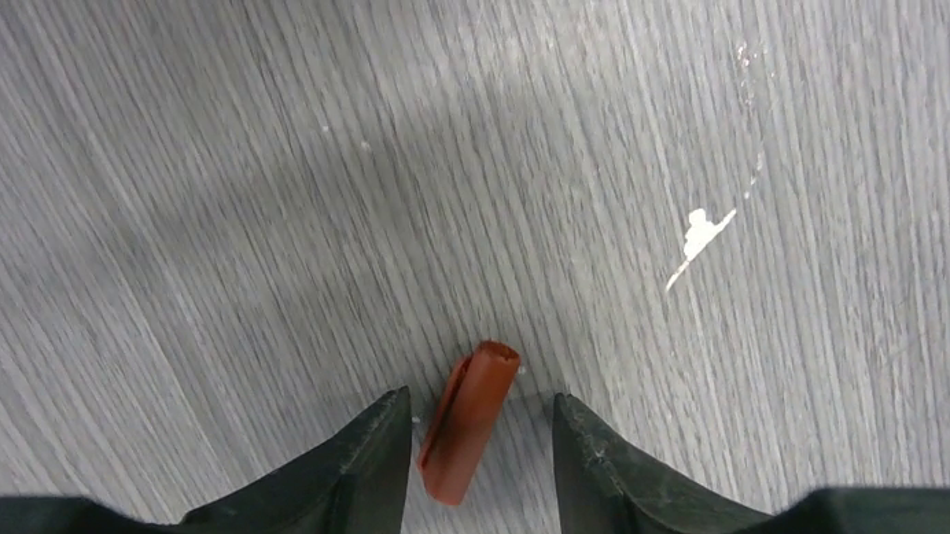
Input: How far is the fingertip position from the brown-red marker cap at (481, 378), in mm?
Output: 10 millimetres in a straight line.
